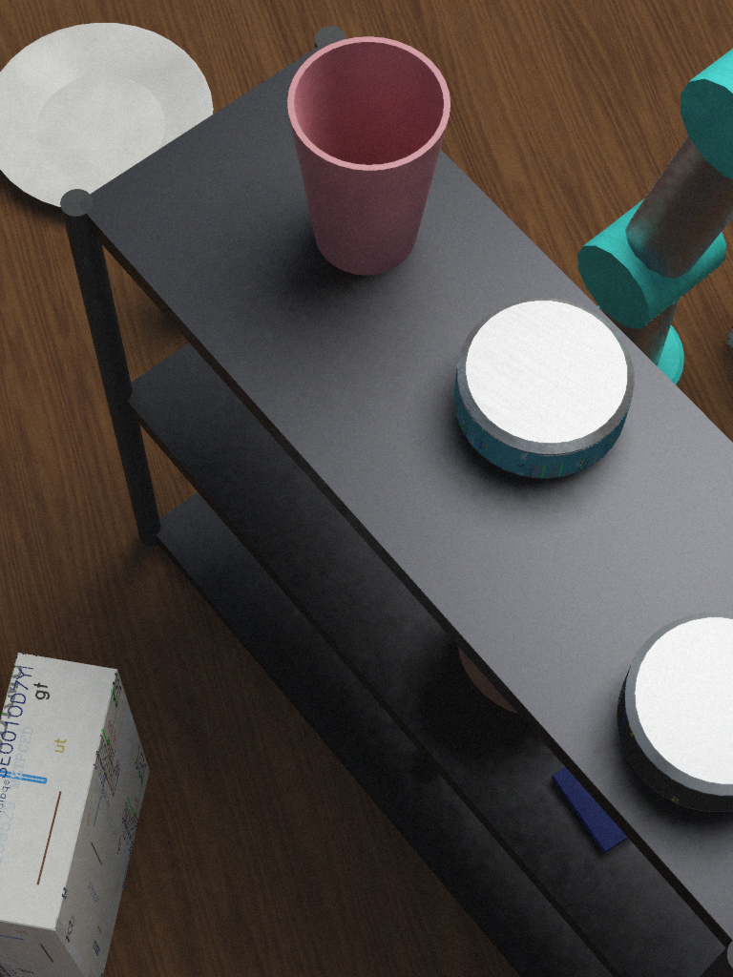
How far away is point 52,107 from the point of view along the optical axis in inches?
60.07

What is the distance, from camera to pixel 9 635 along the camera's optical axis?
133.9 centimetres

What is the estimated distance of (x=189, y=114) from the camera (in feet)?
4.967

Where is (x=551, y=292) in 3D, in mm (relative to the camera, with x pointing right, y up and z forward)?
(94, 100, 962)

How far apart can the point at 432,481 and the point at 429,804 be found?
0.419 meters

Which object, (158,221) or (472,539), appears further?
(158,221)

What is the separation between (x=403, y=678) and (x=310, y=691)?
225 millimetres

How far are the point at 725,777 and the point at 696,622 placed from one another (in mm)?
72

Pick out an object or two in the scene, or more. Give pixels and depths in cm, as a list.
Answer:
- can (543,387): 89.9 cm
- plate (94,106): 152.7 cm

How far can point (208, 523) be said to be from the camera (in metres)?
1.360

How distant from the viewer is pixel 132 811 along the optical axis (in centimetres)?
125.1

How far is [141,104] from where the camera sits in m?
1.528

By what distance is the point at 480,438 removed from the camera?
904mm

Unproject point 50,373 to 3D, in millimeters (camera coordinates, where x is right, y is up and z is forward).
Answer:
(-239, 87, 1428)

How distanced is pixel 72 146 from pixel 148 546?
1.158 ft

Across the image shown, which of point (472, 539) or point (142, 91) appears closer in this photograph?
point (472, 539)

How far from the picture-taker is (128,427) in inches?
47.17

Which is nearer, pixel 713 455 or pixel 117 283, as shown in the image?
pixel 713 455
